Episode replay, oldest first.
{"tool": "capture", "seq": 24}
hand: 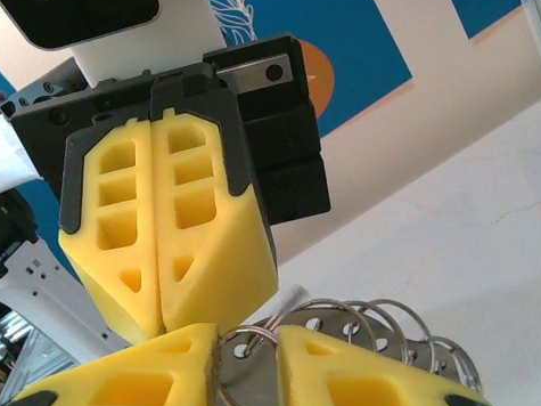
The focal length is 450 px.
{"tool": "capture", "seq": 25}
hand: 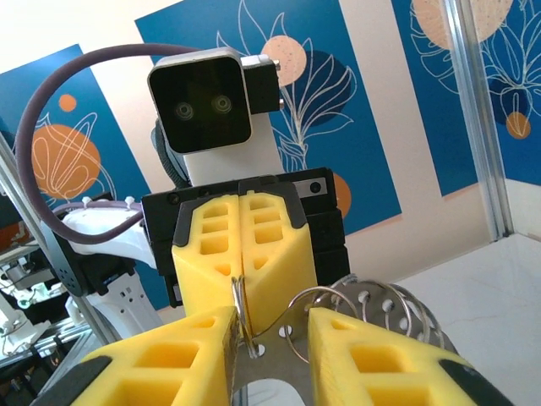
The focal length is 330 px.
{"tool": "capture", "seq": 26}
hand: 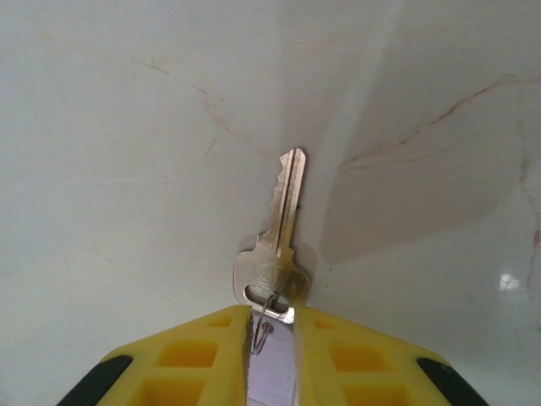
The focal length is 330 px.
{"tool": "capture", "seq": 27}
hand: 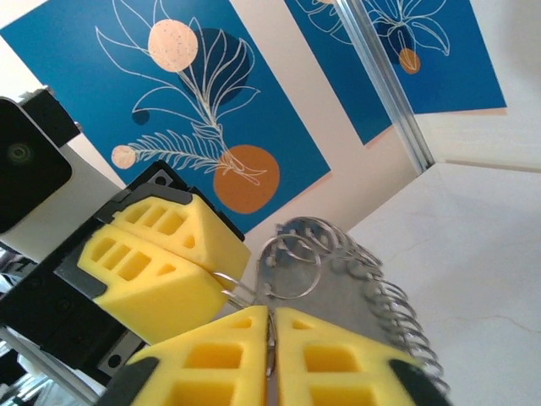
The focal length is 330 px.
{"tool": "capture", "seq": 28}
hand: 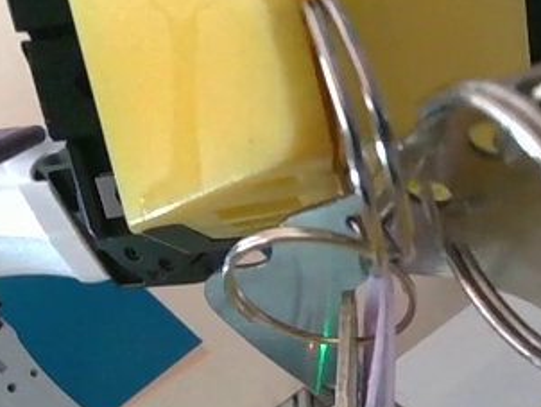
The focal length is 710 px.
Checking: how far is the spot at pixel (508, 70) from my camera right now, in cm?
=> Roughly 7.2 cm
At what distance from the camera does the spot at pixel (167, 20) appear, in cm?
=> Roughly 6.5 cm
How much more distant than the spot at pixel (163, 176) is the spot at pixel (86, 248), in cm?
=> Roughly 20.0 cm
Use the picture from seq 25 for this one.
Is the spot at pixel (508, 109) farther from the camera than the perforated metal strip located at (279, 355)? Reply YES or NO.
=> YES
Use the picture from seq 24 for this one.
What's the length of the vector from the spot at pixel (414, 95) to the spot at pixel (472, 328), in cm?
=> Roughly 42.0 cm
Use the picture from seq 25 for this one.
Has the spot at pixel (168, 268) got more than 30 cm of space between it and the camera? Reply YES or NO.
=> NO
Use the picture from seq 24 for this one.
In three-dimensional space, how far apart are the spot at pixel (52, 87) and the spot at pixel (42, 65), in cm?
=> Roughly 49.9 cm
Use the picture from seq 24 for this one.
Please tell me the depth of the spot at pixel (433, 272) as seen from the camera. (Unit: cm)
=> Roughly 58.9 cm
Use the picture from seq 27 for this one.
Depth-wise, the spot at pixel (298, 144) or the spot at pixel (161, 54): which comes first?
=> The spot at pixel (161, 54)
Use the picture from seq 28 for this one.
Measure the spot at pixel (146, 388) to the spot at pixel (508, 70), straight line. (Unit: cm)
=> Roughly 81.2 cm
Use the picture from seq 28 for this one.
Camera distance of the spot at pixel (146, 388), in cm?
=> Roughly 83.3 cm
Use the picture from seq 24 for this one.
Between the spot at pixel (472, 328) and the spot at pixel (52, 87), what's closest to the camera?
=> The spot at pixel (52, 87)
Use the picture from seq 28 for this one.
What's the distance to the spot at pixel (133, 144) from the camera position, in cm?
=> Roughly 7.5 cm
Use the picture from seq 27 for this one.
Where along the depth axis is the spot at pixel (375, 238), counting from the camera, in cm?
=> Roughly 72.7 cm
